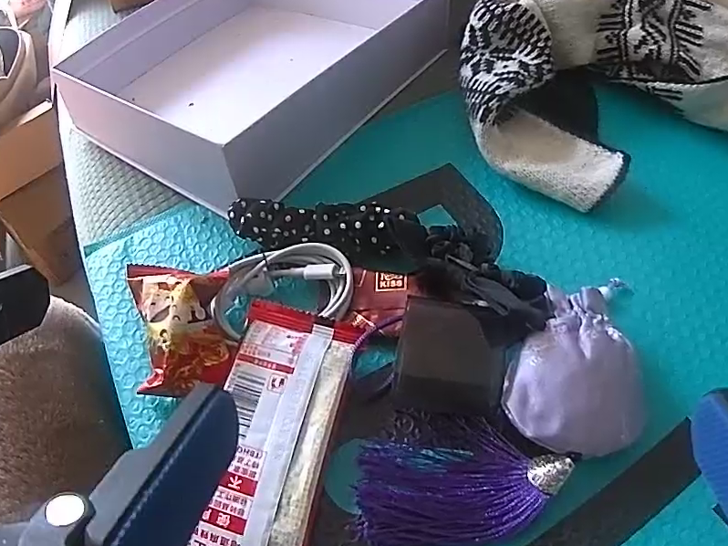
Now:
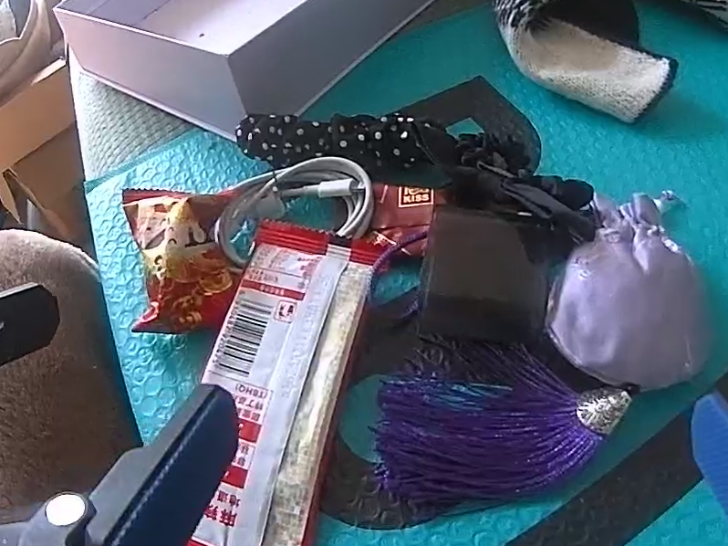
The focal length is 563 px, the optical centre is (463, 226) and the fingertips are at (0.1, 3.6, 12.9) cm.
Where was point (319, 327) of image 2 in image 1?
[307, 398]
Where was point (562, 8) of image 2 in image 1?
[527, 100]
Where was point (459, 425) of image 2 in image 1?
[427, 485]
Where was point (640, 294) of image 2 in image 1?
[583, 379]
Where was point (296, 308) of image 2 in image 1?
[286, 381]
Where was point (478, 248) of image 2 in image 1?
[444, 334]
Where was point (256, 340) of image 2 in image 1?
[252, 407]
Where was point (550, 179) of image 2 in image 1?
[509, 273]
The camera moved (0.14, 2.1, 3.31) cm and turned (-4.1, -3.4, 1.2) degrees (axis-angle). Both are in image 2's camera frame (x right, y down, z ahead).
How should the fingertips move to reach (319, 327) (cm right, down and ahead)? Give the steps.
Match in image 1: (307, 398)
Lens distortion: too large to triangulate
Depth by eye ≈ 20.2 cm
Right of the camera ≈ -5.3 cm
Down from the camera ≈ 3.7 cm
Offset = (right, down, depth) - fingertips = (-5.3, 3.7, 20.2) - (0.1, 3.6, 12.9) = (-5.4, 0.1, 7.3) cm
Would the fingertips close on that exact spot? no
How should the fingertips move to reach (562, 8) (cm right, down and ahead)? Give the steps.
Match in image 1: (527, 100)
Lens distortion: too large to triangulate
Depth by eye ≈ 31.8 cm
Right of the camera ≈ 6.0 cm
Down from the camera ≈ -13.1 cm
Offset = (right, down, depth) - fingertips = (6.0, -13.1, 31.8) - (0.1, 3.6, 12.9) = (5.9, -16.7, 18.9) cm
Would the fingertips close on that exact spot? no
